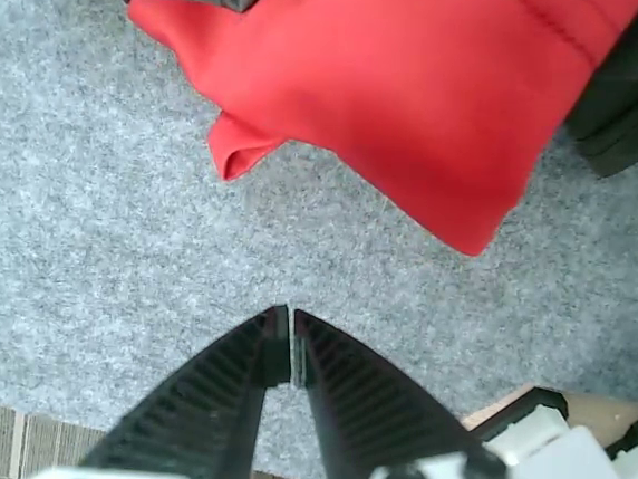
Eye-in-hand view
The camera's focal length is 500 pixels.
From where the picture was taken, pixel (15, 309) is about 22.6 cm away.
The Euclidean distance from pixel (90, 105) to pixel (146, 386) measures 12.9 cm.
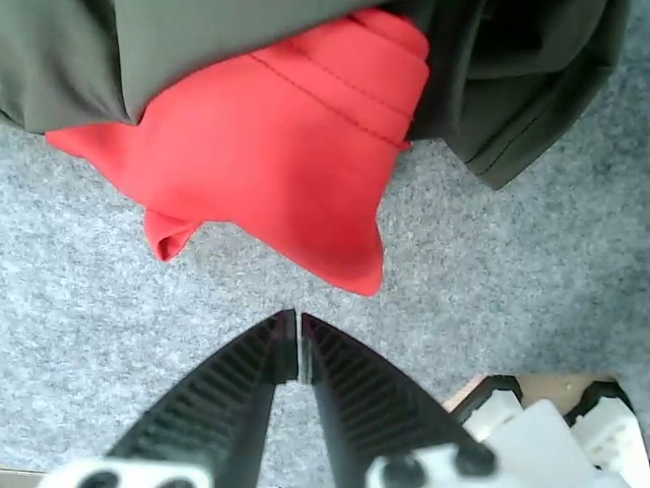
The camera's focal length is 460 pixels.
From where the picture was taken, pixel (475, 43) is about 12.7 cm away.
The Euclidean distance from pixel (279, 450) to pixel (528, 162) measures 19.5 cm.
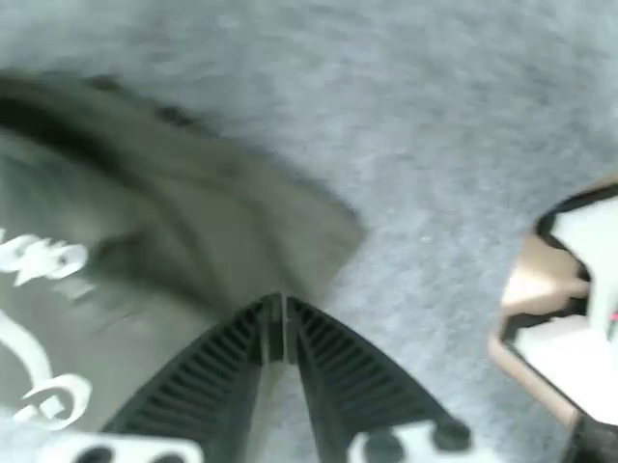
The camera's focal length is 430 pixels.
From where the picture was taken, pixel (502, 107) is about 18.2 cm away.
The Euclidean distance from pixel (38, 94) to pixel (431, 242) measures 18.3 cm.
